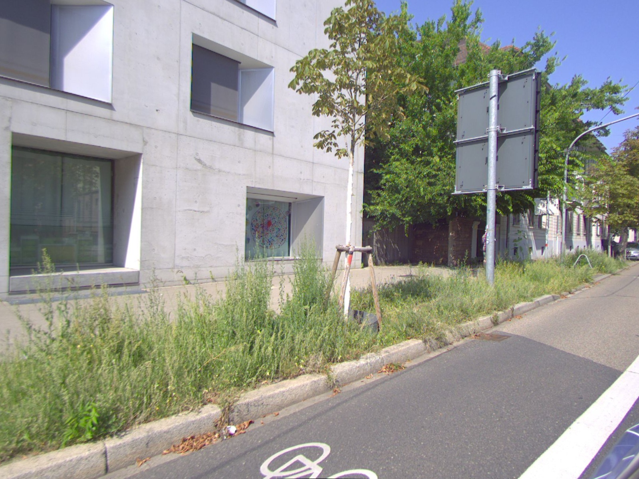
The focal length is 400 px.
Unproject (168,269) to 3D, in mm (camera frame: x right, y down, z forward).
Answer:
(-3718, 704, 9807)

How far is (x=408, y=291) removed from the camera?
26.9 feet

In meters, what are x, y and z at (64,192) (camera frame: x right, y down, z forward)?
(-6.11, -1.09, 9.53)

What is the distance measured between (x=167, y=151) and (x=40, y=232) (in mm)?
3366

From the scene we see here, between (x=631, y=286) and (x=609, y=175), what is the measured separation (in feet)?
45.5

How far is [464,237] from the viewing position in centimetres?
1816

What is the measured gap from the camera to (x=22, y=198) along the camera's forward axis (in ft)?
29.4

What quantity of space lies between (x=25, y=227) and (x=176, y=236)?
3215 mm

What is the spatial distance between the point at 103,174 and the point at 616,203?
28.2 metres

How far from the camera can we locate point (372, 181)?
1837 cm

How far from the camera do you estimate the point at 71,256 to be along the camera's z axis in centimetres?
964

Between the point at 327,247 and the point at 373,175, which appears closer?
the point at 327,247

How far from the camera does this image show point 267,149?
11918 millimetres

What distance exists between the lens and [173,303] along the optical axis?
7.73 metres

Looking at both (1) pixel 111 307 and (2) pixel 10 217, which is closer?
(1) pixel 111 307

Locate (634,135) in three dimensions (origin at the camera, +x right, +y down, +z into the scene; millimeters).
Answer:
(23999, -7590, 30011)

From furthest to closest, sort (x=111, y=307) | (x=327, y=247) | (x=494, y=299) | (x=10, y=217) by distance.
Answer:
(x=327, y=247)
(x=10, y=217)
(x=494, y=299)
(x=111, y=307)

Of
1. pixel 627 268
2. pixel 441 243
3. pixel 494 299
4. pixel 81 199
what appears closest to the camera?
pixel 494 299

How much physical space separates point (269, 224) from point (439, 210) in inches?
279

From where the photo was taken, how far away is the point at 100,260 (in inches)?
397

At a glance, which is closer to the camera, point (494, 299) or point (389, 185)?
point (494, 299)

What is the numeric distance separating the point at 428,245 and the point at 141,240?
43.8 ft

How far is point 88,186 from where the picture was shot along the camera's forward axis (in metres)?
9.91
